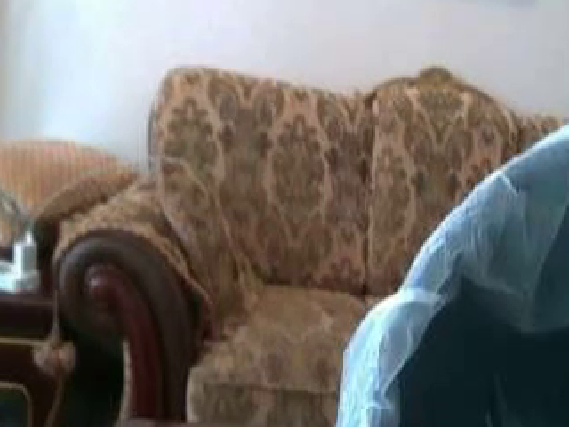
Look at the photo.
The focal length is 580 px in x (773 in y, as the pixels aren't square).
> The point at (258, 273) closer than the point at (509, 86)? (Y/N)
Y.
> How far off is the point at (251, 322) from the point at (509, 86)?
Somewhere around 140 cm.
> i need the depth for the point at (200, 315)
I'd estimate 153 cm.
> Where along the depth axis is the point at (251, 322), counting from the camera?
I'd estimate 160 cm.
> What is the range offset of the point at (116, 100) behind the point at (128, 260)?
The point at (116, 100) sits 85 cm further back.
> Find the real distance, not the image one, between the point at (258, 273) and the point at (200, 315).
Around 44 cm, point to point.
